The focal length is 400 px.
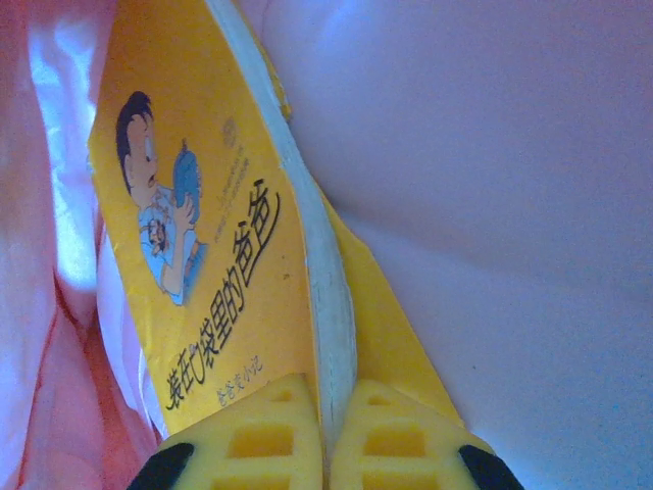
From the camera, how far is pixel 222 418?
0.236 ft

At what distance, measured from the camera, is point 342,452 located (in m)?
0.062

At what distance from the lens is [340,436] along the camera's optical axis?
67 mm

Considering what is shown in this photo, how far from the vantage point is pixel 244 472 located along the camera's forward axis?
0.190ft

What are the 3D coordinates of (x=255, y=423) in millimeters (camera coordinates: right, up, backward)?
(-13, -31, -71)

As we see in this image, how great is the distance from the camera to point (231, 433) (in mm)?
68

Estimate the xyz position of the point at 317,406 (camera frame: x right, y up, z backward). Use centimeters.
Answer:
(-0.2, -3.0, -7.7)

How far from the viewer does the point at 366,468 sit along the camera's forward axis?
0.190 ft

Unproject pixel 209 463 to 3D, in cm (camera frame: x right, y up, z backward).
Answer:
(-1.7, -3.2, -5.9)

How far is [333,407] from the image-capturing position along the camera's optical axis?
0.249ft

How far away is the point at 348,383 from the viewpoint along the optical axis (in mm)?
83

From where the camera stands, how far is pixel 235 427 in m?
0.070
